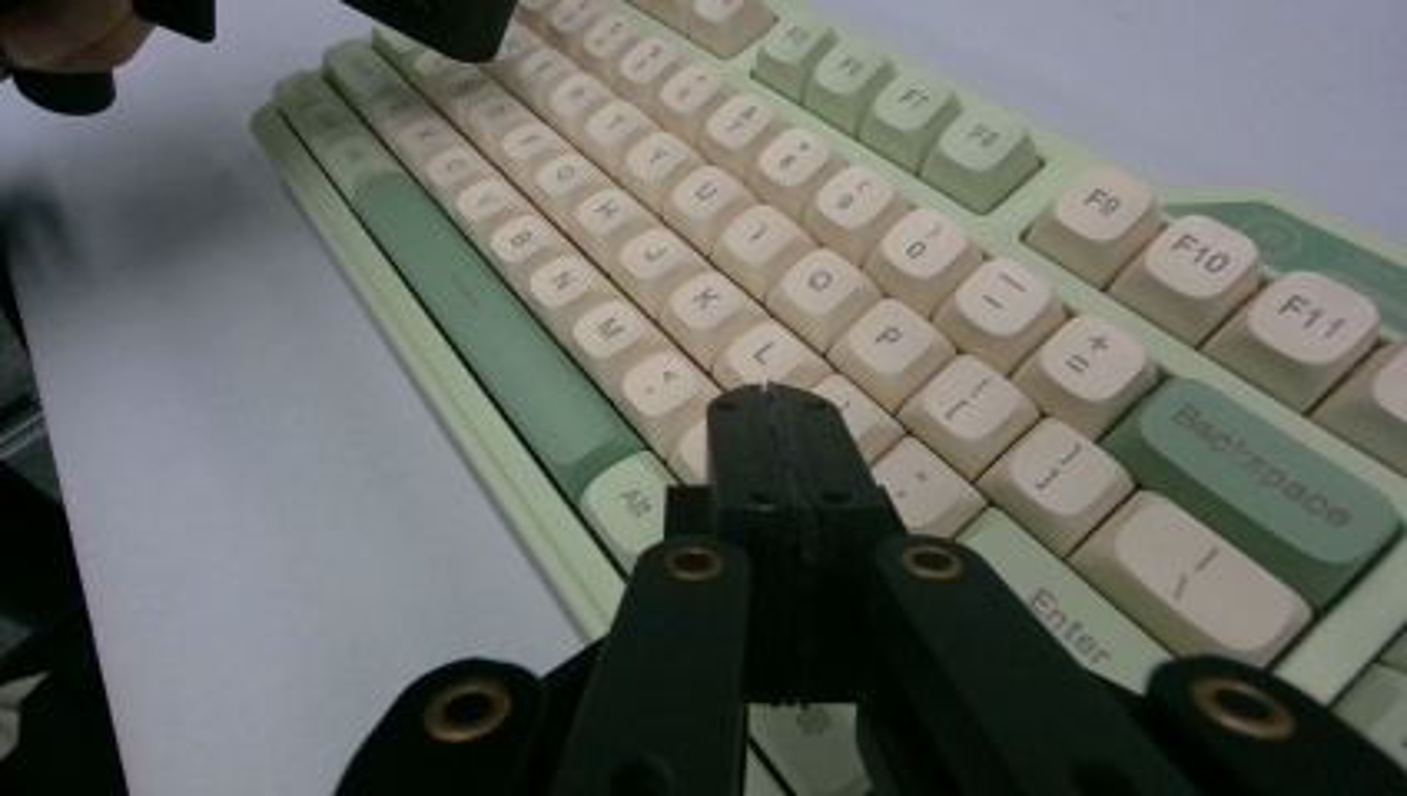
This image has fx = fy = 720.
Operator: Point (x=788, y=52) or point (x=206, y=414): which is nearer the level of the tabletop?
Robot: point (x=206, y=414)
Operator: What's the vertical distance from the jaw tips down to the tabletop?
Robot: 1.8 in
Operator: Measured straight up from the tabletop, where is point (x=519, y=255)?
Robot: 1.2 in
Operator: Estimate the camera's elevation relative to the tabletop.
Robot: 5.7 in
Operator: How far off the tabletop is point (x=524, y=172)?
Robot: 1.1 in
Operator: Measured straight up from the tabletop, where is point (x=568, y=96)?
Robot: 1.2 in
